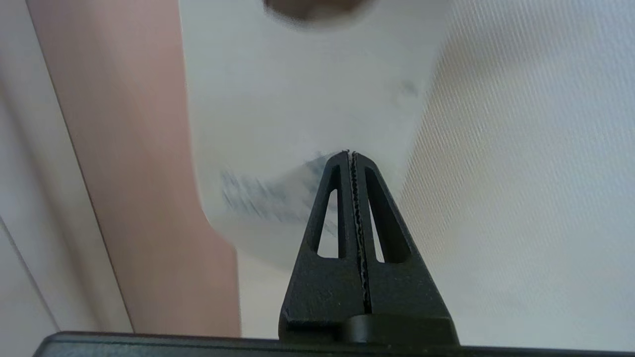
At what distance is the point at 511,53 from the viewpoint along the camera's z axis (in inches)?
5.26

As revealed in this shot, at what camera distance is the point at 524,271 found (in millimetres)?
187

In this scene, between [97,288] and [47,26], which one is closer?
[47,26]

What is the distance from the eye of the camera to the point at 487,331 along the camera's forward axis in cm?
21.5

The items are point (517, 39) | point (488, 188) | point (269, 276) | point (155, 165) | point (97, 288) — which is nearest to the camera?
point (517, 39)

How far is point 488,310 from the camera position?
0.209 metres

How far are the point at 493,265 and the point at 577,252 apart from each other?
43mm

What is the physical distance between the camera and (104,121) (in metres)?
0.393

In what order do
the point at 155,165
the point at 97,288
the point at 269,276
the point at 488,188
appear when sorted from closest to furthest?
the point at 488,188 → the point at 269,276 → the point at 155,165 → the point at 97,288

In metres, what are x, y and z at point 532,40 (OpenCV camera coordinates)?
(0.087, -0.056, 0.128)

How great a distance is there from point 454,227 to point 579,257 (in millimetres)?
63

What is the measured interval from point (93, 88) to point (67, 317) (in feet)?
1.155

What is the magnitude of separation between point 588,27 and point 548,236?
0.106 meters

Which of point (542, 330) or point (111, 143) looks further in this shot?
point (111, 143)

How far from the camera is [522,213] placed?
174 millimetres

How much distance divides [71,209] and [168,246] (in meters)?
0.146

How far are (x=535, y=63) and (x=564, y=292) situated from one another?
0.132 meters

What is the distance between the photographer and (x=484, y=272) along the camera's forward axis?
20.0 cm

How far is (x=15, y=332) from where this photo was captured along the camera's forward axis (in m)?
0.418

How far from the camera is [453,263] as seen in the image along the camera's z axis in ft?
0.683

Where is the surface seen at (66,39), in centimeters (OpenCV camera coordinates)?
(-28.2, -15.7, 35.3)

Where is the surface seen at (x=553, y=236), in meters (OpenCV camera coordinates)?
(0.128, 0.031, 0.170)

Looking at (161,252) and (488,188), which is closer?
(488,188)
